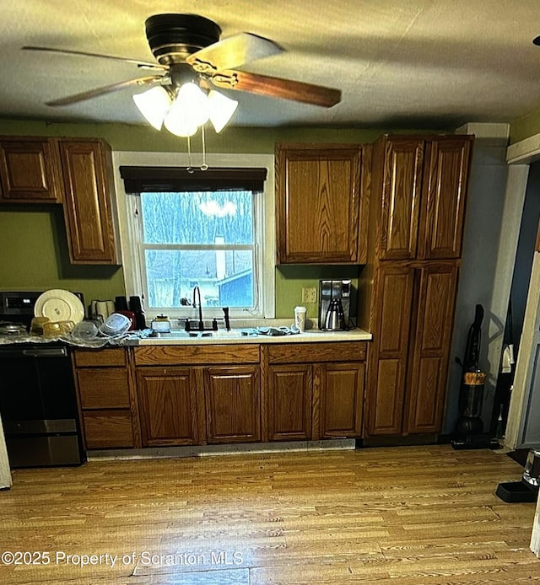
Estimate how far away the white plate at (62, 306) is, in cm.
255.1
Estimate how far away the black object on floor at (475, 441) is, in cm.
261.7
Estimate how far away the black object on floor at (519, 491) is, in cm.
207.0
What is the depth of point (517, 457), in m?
2.531
